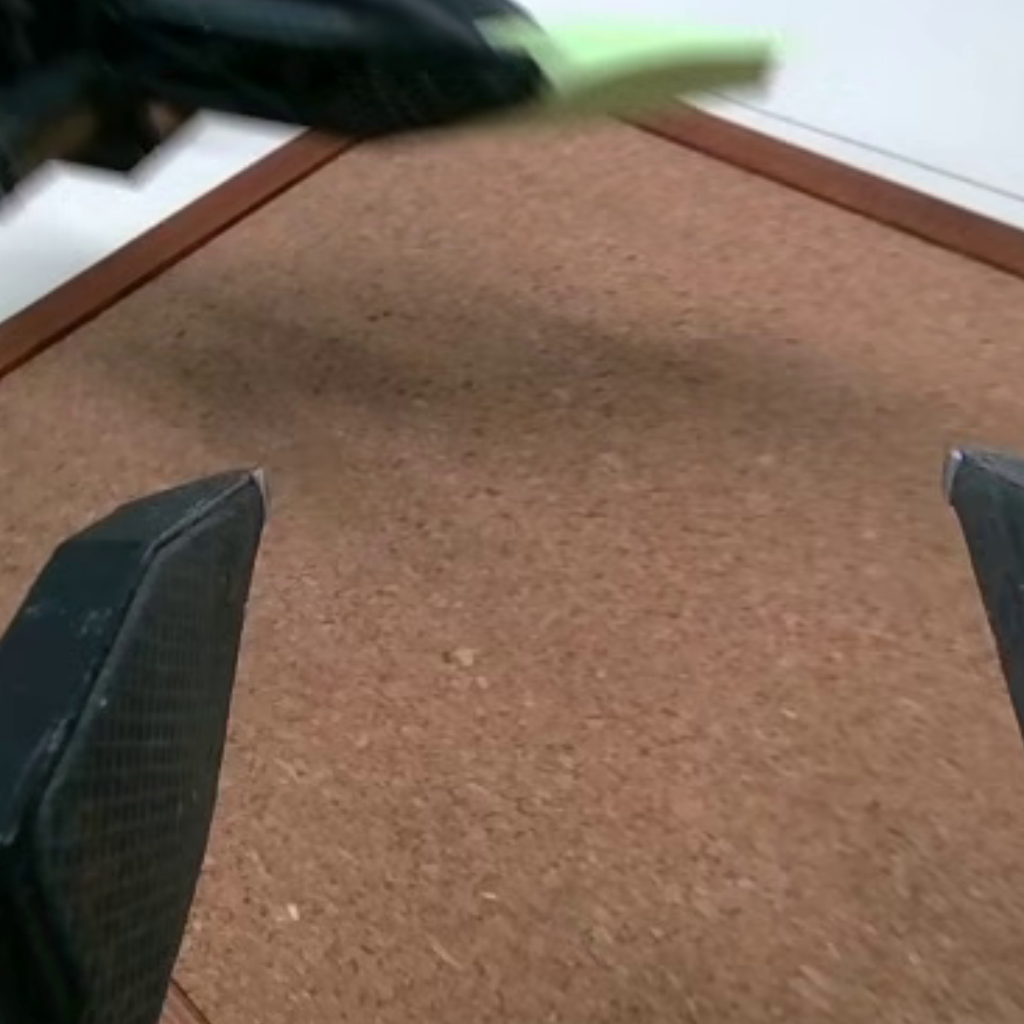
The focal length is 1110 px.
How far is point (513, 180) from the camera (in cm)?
34.5
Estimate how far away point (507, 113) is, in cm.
18.5
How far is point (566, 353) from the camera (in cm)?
28.9
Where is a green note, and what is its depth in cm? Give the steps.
Pixel: (608, 68)
Endpoints: (629, 26), (629, 113)
Size in the image = 113 − 26 = 87 px
Actual size ≈ 1.5 cm
Distance from the camera = focal length × actual size / size in the image = 1110 × 1.5 / 87 = 19.1 cm
